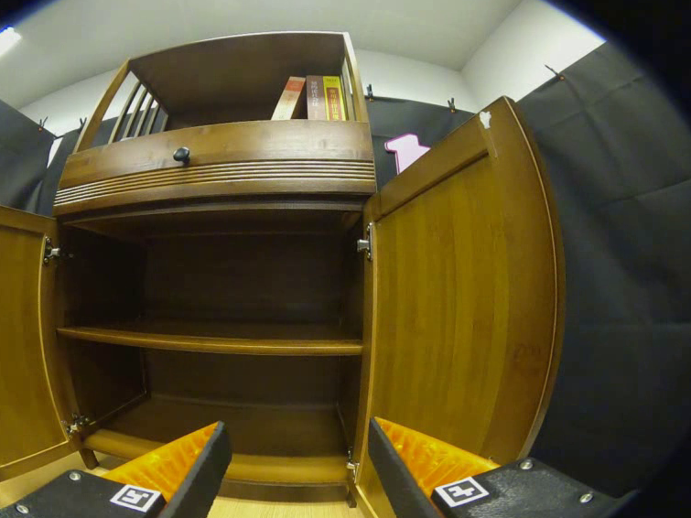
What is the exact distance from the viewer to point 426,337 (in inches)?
8.31

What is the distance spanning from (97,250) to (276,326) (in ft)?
1.22

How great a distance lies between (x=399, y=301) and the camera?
0.27 m

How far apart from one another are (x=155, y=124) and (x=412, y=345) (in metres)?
0.83

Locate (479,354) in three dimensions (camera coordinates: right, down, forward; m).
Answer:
(0.079, 0.058, 0.146)

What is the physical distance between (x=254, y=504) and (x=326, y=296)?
0.47 metres

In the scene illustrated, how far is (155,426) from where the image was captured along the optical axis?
14.26 inches

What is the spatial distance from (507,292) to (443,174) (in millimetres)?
98

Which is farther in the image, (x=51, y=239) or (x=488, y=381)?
(x=51, y=239)

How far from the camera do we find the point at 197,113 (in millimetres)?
643

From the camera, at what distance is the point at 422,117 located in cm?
86.8

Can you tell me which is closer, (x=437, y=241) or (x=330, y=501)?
(x=437, y=241)

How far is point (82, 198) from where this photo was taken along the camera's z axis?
0.925ft

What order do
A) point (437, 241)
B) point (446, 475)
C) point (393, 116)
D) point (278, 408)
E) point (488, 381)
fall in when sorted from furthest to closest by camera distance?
1. point (393, 116)
2. point (278, 408)
3. point (437, 241)
4. point (488, 381)
5. point (446, 475)

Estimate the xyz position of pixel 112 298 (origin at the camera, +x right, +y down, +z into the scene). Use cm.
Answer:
(-43.6, 7.6, 41.9)

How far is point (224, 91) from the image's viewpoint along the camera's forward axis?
586 mm

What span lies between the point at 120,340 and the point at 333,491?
0.42 m

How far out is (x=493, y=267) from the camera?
0.14 metres

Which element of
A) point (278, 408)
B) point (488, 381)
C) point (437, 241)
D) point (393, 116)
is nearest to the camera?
point (488, 381)

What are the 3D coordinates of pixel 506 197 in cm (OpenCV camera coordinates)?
(8.2, -3.6, 12.9)

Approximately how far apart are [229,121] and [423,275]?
69.6cm

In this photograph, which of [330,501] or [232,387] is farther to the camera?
[232,387]

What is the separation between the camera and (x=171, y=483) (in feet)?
0.20
